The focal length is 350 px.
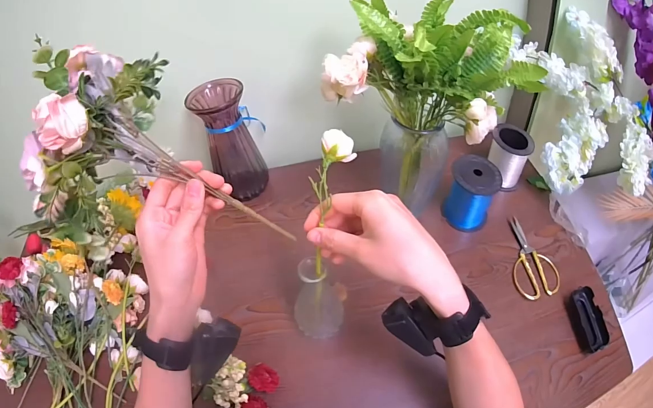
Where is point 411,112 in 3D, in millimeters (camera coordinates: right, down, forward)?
(121, -126, 468)

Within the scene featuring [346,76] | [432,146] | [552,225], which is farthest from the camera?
[552,225]

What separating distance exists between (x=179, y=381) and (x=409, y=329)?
23.7 centimetres

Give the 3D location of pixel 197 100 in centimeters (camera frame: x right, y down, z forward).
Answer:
(-21.0, -17.5, 54.1)

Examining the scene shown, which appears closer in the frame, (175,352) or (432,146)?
(175,352)

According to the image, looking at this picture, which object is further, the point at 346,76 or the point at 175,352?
the point at 346,76

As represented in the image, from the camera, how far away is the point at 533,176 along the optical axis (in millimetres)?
648

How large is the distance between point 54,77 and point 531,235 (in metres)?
0.702

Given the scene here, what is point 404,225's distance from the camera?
0.295 metres

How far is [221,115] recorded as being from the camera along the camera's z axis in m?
0.522

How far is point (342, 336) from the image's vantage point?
0.469m

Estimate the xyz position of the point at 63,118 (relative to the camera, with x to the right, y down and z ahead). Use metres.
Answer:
(-0.184, -0.065, 0.193)

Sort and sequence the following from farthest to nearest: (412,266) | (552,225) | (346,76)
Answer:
(552,225)
(346,76)
(412,266)

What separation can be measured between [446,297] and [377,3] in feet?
1.079

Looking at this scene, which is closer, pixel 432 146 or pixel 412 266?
pixel 412 266

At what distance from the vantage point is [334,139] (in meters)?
0.335

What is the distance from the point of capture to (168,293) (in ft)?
0.937

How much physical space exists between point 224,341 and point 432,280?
20.8cm

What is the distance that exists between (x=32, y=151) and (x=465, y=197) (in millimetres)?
586

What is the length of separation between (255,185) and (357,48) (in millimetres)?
351

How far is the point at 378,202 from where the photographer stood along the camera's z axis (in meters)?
0.305

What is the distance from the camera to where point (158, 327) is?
284 mm

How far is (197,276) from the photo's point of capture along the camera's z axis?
0.316 meters
